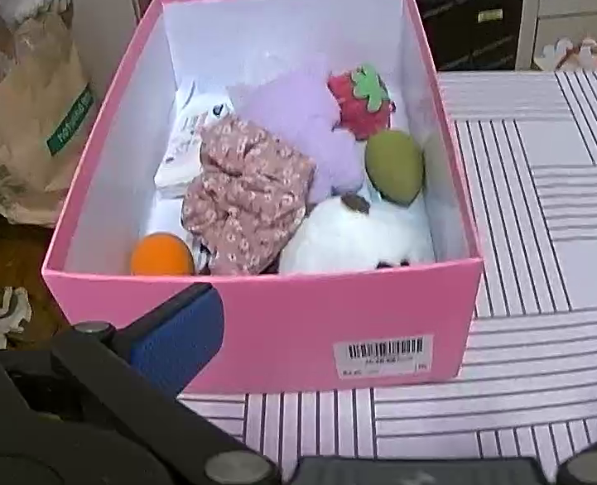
Operator: Is pixel 104,16 at a shallower depth than pixel 262,441?
Robot: no
Operator: Pixel 36,55 nearer to the lens than pixel 512,141?
Robot: no
Operator: I want to know how far pixel 310,289 is from the camera. Report lengths in millimetres.
Robot: around 266 mm
Operator: Which of pixel 232,405 or pixel 282,291 is the shorter distance from the camera?
Robot: pixel 282,291
Operator: Tell me how far it is between pixel 310,289 and pixel 36,55. Report lengths in millimetres.
Robot: around 983 mm
